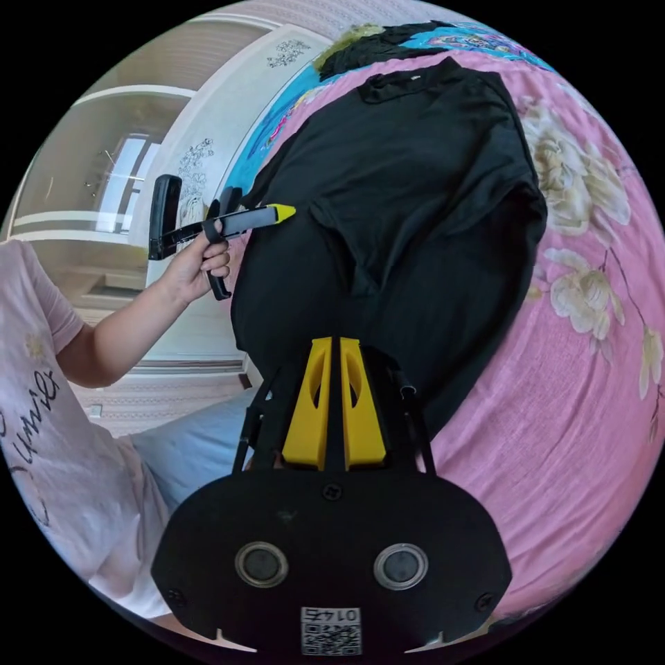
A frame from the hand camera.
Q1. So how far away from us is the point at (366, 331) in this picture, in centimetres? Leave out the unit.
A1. 19.1

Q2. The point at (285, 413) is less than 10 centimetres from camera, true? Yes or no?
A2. Yes.

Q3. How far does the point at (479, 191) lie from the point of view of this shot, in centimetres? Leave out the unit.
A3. 10.6

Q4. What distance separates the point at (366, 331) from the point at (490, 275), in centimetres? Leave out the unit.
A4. 12.2

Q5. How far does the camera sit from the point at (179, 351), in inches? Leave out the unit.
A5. 52.1

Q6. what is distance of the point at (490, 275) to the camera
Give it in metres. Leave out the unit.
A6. 0.112

